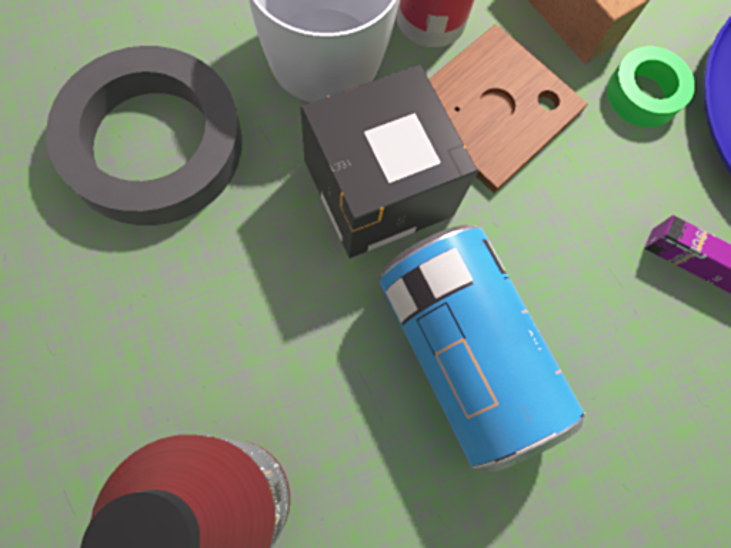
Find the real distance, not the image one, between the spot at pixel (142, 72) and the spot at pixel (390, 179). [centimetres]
18.3
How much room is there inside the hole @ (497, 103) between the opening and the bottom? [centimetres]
0.5
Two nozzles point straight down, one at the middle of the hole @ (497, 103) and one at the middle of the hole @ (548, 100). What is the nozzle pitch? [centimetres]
3.6
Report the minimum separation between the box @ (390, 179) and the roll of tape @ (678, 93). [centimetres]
14.1
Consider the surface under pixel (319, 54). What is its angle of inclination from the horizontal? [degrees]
88
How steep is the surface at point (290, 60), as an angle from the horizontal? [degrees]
86
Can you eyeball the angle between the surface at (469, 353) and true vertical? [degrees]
63
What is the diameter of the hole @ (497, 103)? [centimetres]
2.5
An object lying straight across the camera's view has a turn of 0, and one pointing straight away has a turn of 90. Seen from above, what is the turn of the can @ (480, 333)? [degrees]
64
